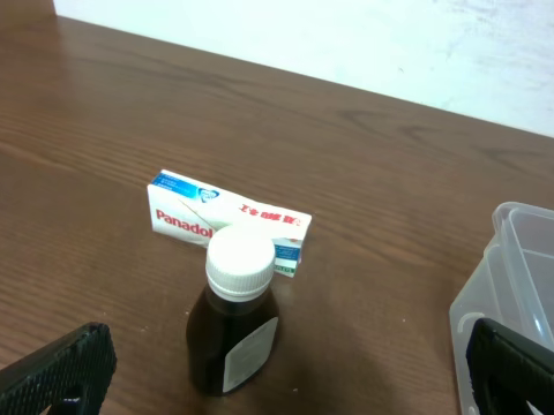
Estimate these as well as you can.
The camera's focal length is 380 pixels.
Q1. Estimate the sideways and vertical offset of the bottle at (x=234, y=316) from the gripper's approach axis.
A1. Move the gripper 0.021 m left and 0.047 m down.

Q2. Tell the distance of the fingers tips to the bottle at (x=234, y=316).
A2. About 0.080 m straight-line.

